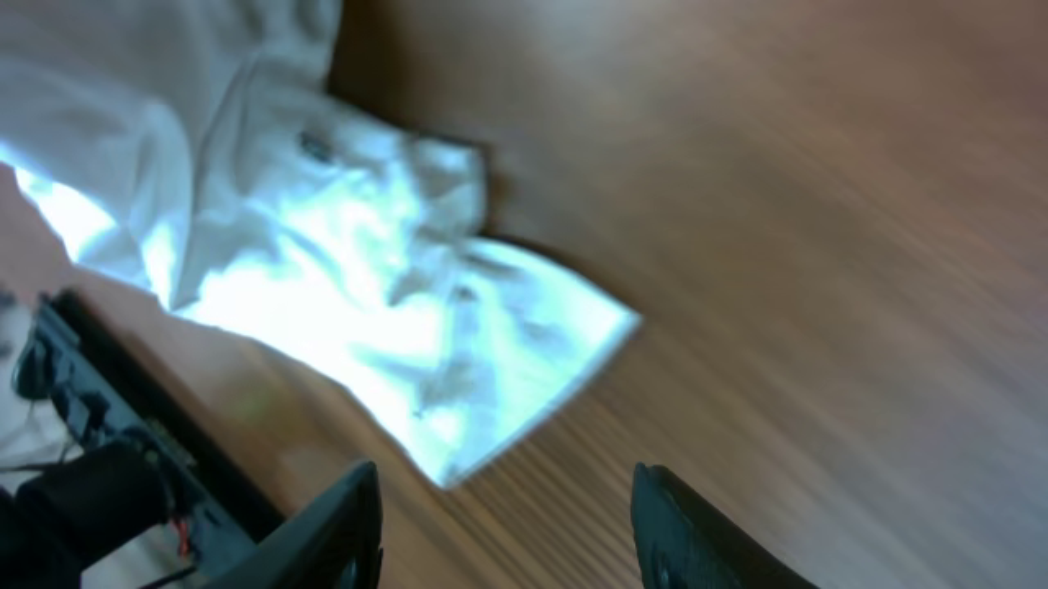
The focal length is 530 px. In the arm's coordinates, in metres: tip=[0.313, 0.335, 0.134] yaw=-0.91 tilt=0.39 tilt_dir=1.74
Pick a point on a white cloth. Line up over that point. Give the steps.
White cloth: pixel (223, 188)
Where the gripper would land: (637, 299)
Error right in the image ≈ -0.198 m
Error up in the image ≈ 0.044 m
Image right, in the arm's axes = (cos(yaw), sin(yaw)) = (cos(-0.91), sin(-0.91)) = (0.614, -0.790)
Image up, in the arm's axes = (-sin(yaw), cos(yaw)) = (0.790, 0.614)
Move = error right × image right + error up × image up = -0.198 × (0.614, -0.790) + 0.044 × (0.790, 0.614) = (-0.087, 0.183) m
Goal = tip + move = (0.313, 0.335) + (-0.087, 0.183) = (0.226, 0.518) m
Distance to move = √((-0.087)² + 0.183²) = 0.203 m
Lined up before moving (within 0.02 m)? 0.203 ≥ 0.02, so no
